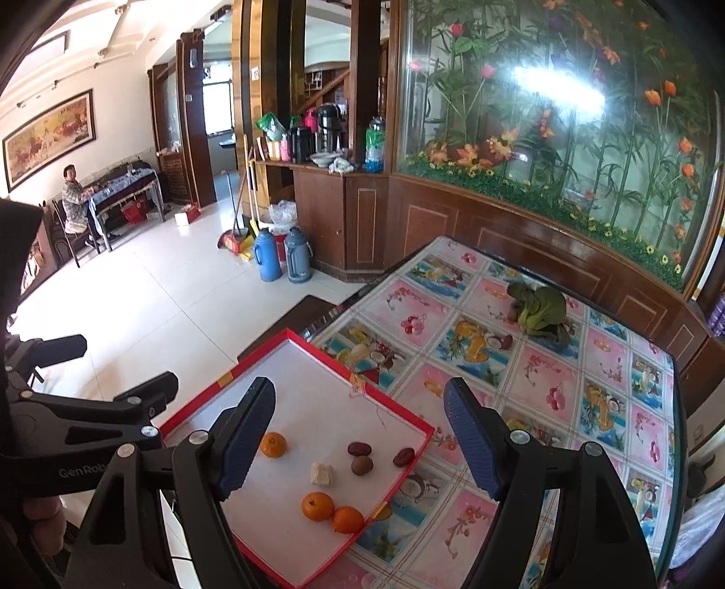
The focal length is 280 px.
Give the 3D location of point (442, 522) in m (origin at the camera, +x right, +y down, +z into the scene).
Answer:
(0.096, 0.250, 0.242)

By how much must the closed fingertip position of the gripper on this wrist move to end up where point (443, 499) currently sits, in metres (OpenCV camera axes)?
(0.100, 0.194, 0.137)

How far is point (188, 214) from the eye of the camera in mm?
2652

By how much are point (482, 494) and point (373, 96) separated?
176.2cm

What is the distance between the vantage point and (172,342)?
54.18 inches

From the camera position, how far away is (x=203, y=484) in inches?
2.16

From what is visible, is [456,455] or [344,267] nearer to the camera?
[456,455]

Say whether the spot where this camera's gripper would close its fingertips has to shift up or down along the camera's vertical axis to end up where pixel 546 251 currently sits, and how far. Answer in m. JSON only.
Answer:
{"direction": "up", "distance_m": 0.300}

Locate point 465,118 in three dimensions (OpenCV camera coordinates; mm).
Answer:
(511, -908, 1057)

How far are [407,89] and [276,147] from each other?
0.933 m

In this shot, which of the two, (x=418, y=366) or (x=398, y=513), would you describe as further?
(x=418, y=366)

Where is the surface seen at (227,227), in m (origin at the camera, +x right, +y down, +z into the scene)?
(-1.339, -0.801, 2.543)

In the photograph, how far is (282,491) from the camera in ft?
0.861

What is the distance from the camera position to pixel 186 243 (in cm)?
229.9

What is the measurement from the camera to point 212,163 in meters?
3.740

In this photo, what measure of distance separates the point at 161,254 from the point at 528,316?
283.7 centimetres

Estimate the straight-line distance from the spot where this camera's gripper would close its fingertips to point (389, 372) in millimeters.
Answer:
295

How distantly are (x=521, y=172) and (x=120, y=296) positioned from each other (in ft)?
9.356

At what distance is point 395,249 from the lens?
1.649m

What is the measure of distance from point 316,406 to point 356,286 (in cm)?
149.0

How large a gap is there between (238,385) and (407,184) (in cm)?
133.1

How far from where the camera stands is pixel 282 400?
35.5 cm

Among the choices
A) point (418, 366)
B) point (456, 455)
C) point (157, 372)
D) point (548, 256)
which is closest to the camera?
point (456, 455)

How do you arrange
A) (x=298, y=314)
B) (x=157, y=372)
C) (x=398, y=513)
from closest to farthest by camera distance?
(x=398, y=513)
(x=298, y=314)
(x=157, y=372)

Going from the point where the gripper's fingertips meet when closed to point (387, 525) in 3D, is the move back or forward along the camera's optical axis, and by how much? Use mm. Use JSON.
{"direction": "forward", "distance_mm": 114}

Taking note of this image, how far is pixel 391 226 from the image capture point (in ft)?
5.181

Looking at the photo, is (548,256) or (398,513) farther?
(548,256)
